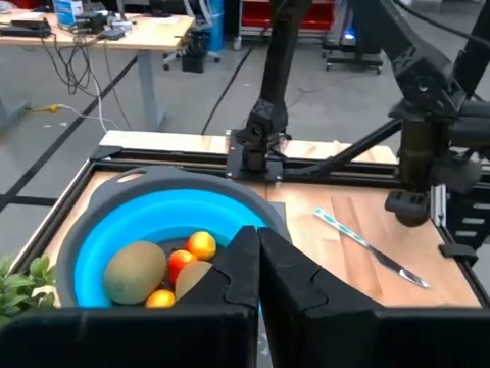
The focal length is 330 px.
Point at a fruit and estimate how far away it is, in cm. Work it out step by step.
Location: (135, 272)
Endpoints: (110, 297), (159, 248)
Span in the image = sqrt((159 - 110)^2 + (297 - 248)^2) = 69 px
True span ≈ 6.3 cm
Depth = focal length * true span / span in the image = 330 * 6.3 / 69 = 30.1 cm
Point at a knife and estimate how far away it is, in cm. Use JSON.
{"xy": [384, 260], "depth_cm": 58.3}
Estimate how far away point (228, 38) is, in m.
4.28
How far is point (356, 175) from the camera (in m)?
0.75
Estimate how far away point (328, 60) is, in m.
3.98
